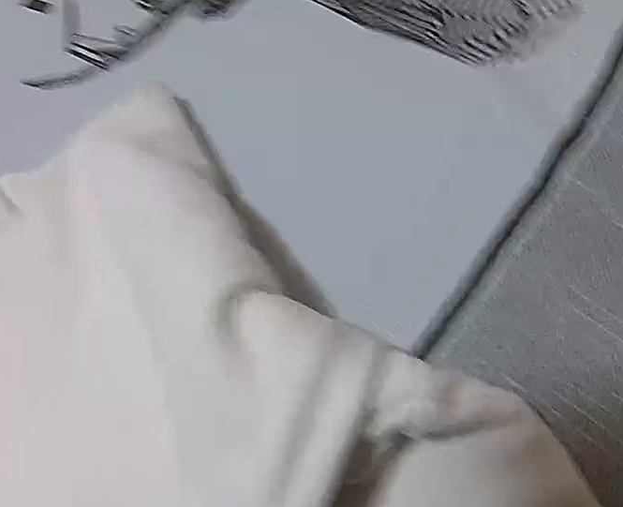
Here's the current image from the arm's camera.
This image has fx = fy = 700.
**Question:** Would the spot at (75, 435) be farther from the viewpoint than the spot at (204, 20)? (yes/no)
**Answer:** No

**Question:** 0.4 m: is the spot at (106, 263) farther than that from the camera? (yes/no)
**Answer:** No

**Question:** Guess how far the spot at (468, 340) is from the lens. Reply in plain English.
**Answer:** Judging by eye, the spot at (468, 340) is 0.175 m from the camera.

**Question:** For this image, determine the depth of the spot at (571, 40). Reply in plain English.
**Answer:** The spot at (571, 40) appears at a camera distance of 0.199 m.

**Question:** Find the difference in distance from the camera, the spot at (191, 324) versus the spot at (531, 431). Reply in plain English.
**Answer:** Along the depth axis, the spot at (191, 324) lies beyond the spot at (531, 431) by 0.043 m.

